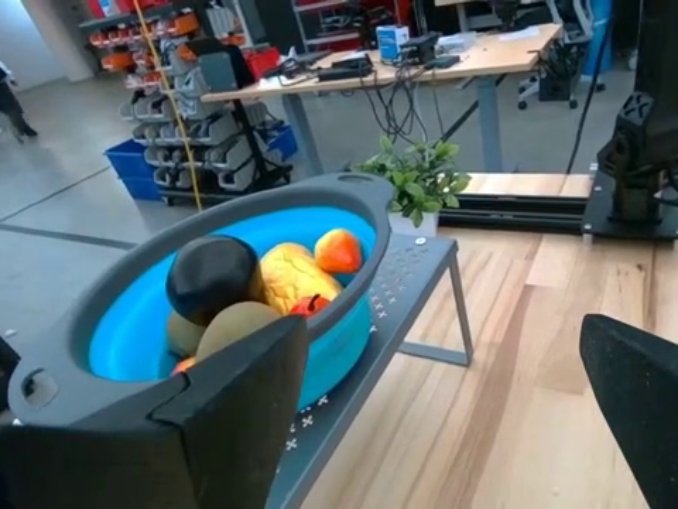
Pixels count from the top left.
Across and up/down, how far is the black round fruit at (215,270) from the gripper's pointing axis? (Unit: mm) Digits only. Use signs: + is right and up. (-120, -41)
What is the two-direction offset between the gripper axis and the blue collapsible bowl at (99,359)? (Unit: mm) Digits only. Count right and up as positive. (-184, -85)
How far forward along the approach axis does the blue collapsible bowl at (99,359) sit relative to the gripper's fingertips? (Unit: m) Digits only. 0.124
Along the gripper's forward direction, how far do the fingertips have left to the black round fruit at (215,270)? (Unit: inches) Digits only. 5.8
